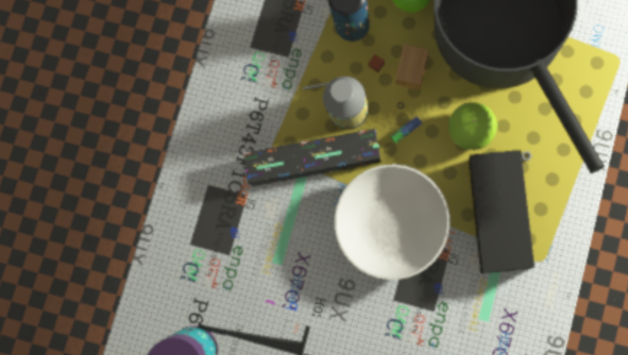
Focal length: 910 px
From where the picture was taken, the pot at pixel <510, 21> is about 4.4 feet away.
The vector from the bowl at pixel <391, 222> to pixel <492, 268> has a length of 0.5 feet.
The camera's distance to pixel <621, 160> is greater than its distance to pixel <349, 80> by 3.1 feet.
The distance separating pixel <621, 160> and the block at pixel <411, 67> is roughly 3.6 feet.
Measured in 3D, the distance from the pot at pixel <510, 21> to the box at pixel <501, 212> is 1.0 feet.
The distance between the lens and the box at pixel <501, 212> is 4.1 feet.
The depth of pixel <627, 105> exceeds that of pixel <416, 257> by 3.1 feet.
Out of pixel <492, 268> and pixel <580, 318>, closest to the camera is pixel <492, 268>.
